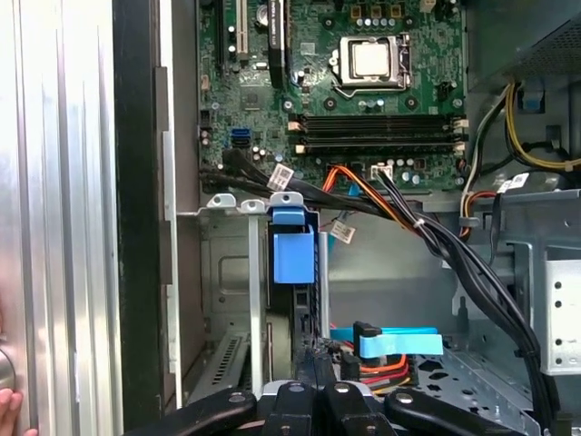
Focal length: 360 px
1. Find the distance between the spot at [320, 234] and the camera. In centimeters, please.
20.1 centimeters.
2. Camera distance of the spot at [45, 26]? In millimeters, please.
342 millimeters.
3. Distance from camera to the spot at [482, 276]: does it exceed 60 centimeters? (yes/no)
No.
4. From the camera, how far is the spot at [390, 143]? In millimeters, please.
323 millimeters.
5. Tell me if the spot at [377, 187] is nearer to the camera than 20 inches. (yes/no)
Yes.
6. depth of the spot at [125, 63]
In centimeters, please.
17.0 centimeters.
